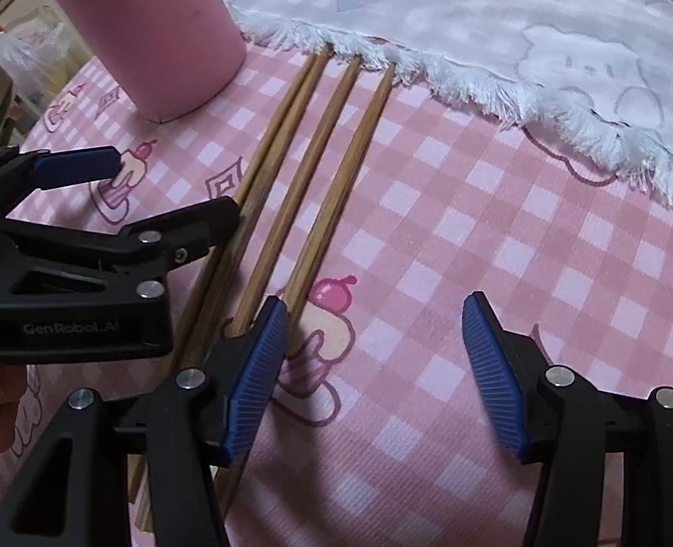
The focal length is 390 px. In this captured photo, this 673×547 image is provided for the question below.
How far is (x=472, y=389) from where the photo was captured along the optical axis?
11.7 centimetres

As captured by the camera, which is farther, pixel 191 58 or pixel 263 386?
pixel 191 58

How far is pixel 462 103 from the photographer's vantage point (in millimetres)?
151

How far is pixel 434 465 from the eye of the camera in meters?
0.112

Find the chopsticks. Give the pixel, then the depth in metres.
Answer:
[310,169], 0.160 metres

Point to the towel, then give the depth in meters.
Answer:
(500, 23), 0.161 meters

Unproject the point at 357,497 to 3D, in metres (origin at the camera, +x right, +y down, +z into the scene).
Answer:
(0.005, 0.075, 0.114)

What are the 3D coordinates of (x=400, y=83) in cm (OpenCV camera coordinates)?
(2.9, -8.8, 16.6)

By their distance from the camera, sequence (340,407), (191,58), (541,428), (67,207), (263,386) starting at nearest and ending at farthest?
1. (541,428)
2. (263,386)
3. (340,407)
4. (191,58)
5. (67,207)

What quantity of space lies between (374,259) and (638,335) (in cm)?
10.0

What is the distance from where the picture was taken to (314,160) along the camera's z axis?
161mm

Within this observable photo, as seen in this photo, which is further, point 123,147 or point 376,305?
point 123,147

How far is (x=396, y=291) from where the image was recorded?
0.135 m

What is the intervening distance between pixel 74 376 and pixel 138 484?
0.219 feet

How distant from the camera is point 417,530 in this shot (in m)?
0.105

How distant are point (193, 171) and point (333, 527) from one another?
0.167 metres

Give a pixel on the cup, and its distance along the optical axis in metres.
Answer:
(158,23), 0.148 metres

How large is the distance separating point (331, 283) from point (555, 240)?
0.270ft

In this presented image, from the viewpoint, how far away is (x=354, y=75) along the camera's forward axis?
0.173 metres

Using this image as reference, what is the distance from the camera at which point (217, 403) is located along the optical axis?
7.7 cm
